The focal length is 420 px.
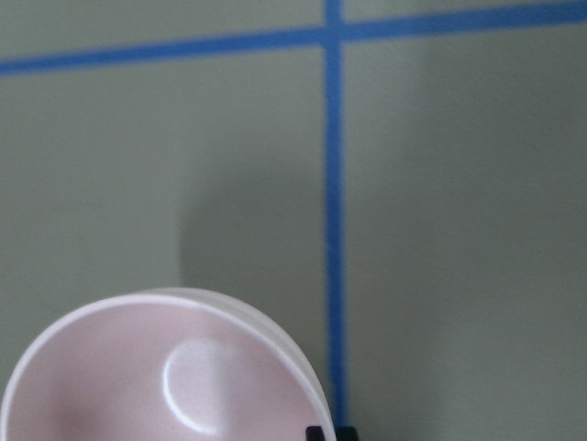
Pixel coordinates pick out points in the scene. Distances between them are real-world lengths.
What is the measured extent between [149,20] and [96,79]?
0.166ft

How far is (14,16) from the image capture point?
282mm

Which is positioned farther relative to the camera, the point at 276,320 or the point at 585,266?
the point at 276,320

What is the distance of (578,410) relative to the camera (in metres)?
0.201

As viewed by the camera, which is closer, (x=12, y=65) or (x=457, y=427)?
(x=457, y=427)

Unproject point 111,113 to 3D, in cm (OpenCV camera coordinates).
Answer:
(-11.4, -6.6, 26.5)

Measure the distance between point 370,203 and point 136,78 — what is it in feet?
0.528

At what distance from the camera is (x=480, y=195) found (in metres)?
0.208

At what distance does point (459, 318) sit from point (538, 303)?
1.47 inches

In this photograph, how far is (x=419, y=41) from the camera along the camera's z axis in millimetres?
211

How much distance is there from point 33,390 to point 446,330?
0.191 m

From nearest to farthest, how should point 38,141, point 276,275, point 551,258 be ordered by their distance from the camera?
1. point 551,258
2. point 276,275
3. point 38,141

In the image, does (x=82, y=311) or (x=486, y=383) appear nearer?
(x=82, y=311)

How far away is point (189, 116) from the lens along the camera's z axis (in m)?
0.250

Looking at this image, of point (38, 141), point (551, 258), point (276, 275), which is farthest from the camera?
point (38, 141)

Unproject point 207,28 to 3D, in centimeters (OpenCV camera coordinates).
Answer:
(-4.9, -10.9, 24.3)

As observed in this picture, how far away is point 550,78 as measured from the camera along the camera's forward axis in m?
0.196

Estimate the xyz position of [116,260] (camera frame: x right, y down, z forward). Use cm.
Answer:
(-11.4, 2.7, 27.2)

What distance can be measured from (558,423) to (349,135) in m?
0.175

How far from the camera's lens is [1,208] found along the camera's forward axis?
298 millimetres

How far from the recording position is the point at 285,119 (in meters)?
0.233

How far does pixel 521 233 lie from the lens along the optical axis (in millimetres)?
204

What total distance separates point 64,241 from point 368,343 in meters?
0.208
